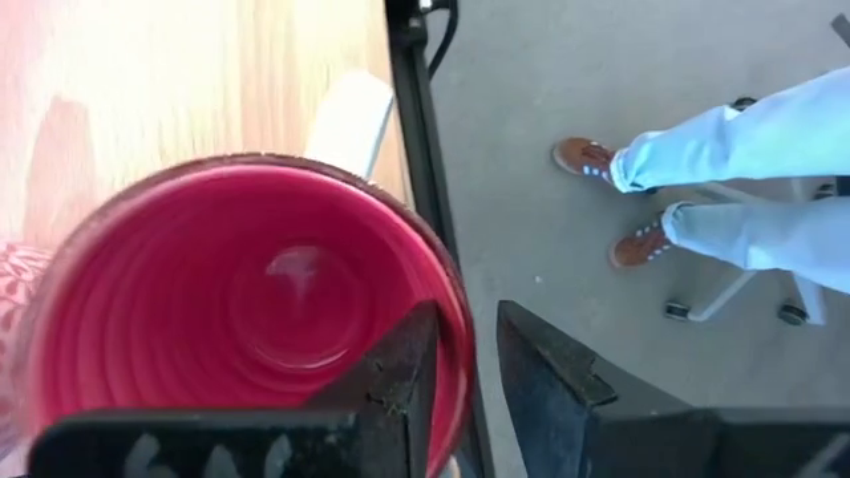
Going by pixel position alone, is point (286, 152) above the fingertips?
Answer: Yes.
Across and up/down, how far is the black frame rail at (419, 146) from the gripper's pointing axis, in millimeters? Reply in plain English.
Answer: To line the gripper up with the black frame rail at (419, 146) in its own frame, it should move 16 mm to the left and 25 mm up.
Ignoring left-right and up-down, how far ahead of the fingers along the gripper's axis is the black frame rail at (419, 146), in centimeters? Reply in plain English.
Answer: The gripper's remaining advance to be level with the black frame rail at (419, 146) is 13.5 cm.
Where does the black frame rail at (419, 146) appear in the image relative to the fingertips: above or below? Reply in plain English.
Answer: In the image, the black frame rail at (419, 146) is above the fingertips.
